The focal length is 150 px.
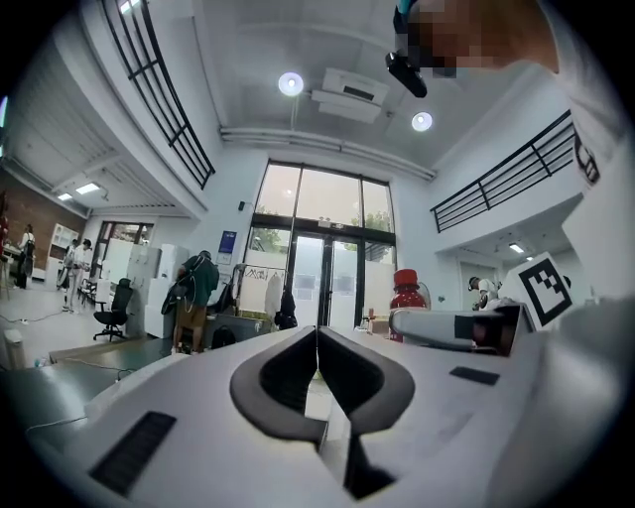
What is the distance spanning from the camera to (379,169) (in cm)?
360.5

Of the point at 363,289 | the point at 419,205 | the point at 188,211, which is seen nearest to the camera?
the point at 188,211

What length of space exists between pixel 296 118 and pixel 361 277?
411.3 centimetres

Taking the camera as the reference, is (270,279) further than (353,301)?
No

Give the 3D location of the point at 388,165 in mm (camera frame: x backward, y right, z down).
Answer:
(-3598, 2037, -2455)

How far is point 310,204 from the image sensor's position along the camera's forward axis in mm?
3413

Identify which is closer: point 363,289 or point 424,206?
point 363,289

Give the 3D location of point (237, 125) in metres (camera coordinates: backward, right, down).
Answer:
(-2.946, -2.047, -3.344)

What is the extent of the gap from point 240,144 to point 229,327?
4.213 meters

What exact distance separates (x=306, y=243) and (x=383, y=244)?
1892mm

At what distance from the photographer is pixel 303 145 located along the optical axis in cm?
328.4

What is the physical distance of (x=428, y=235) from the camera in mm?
3374

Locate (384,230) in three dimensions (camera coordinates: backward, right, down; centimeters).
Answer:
(-358.9, 175.2, -56.1)

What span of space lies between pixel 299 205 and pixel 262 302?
222.8cm

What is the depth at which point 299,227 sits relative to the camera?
3180 millimetres

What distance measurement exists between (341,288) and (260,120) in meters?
4.899

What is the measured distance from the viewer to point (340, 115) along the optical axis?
108.24 inches

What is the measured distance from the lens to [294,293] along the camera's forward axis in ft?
9.543

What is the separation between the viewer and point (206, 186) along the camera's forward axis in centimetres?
273.5

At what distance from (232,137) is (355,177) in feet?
11.187

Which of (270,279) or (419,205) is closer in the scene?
(270,279)

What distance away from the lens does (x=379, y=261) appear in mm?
3352

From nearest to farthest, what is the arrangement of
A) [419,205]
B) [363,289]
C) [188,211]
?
[188,211] < [363,289] < [419,205]
